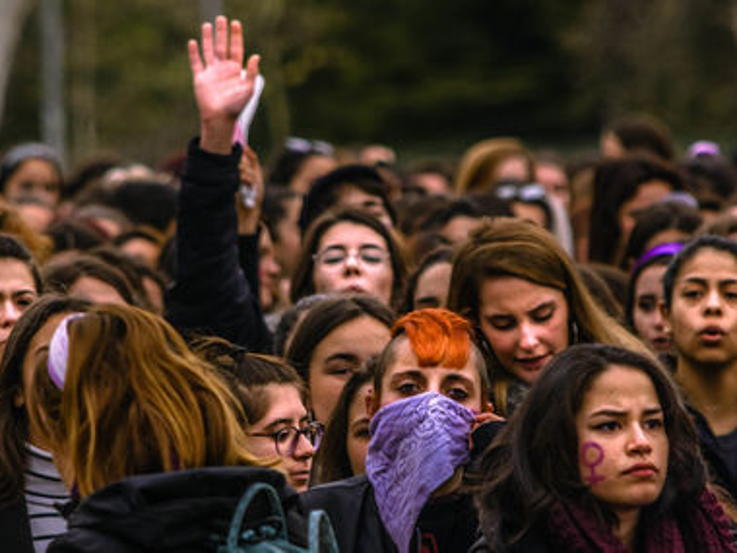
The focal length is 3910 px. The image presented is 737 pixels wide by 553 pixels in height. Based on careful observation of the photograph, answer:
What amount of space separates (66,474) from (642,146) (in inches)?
616

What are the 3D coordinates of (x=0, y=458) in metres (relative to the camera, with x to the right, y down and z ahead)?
(-0.92, 0.46, 9.77)

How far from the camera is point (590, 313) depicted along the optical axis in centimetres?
1207

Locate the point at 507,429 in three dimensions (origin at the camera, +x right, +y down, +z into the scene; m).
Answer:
(0.33, 0.37, 9.40)

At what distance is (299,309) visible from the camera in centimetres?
1320

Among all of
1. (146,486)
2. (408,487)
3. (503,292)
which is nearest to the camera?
(146,486)

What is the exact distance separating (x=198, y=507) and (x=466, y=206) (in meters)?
9.23

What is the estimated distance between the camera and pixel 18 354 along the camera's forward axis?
9.82 meters

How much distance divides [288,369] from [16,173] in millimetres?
13916

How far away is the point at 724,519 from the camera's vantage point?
936 cm

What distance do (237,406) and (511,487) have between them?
69 centimetres

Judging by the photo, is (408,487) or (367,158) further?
(367,158)

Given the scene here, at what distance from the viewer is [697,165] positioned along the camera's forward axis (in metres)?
23.8

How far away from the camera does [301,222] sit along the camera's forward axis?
17.4 meters

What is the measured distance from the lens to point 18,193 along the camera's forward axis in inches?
962

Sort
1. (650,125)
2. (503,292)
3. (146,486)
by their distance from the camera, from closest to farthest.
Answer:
(146,486) → (503,292) → (650,125)

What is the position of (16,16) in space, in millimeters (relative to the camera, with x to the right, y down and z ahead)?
(-4645, -3429, 51547)

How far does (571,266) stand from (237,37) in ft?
4.19

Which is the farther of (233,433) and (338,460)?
(338,460)

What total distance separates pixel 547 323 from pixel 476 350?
3.73 feet

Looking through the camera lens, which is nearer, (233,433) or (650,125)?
(233,433)

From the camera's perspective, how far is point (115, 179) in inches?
945

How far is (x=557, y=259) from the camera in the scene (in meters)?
12.1
